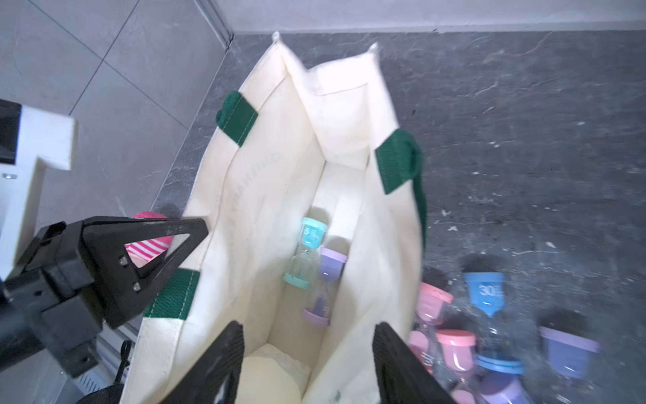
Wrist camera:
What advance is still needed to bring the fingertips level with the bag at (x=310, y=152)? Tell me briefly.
About 27.5 cm.
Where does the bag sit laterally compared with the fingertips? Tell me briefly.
From here, 0.6 cm left.
